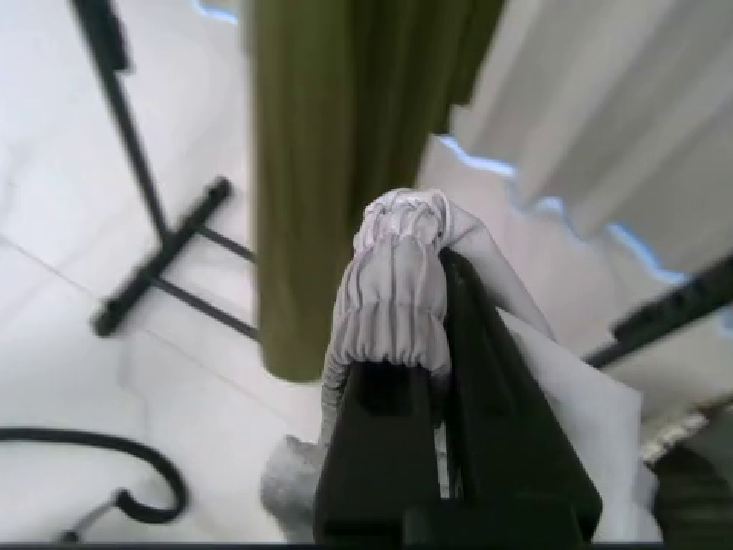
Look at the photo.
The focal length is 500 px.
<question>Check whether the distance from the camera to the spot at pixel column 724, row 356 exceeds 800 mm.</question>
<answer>yep</answer>
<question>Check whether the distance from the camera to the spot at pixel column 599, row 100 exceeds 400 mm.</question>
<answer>yep</answer>
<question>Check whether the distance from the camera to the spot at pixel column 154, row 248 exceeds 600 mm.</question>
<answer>yep</answer>
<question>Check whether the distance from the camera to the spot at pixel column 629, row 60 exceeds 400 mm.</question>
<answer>yep</answer>
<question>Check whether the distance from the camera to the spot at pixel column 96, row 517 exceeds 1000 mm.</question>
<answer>nope</answer>
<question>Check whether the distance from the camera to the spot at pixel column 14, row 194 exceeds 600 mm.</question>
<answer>yep</answer>
